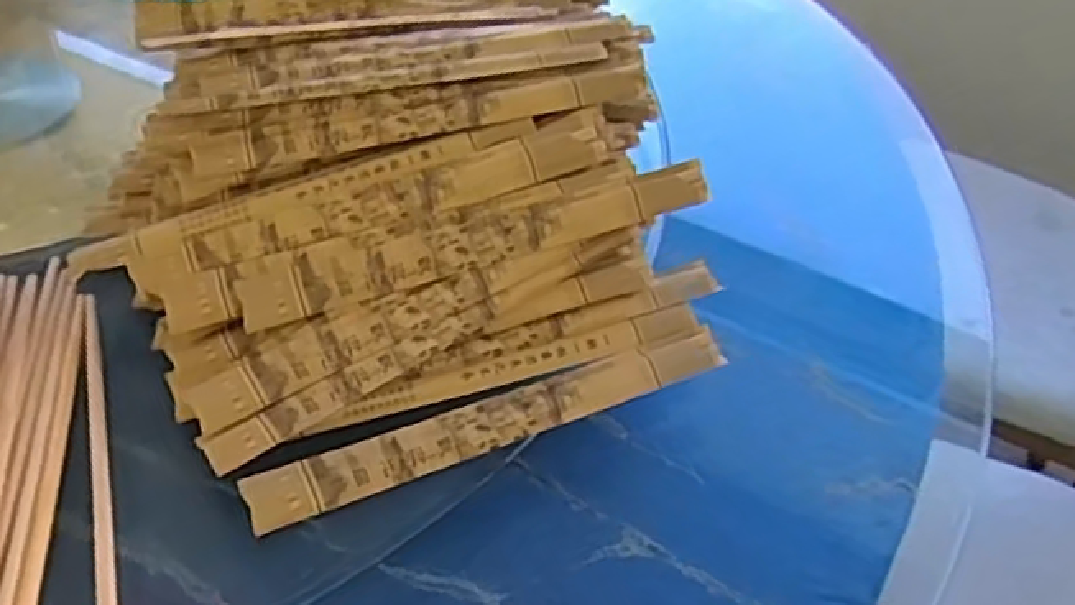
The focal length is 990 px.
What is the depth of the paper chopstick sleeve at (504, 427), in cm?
50.1
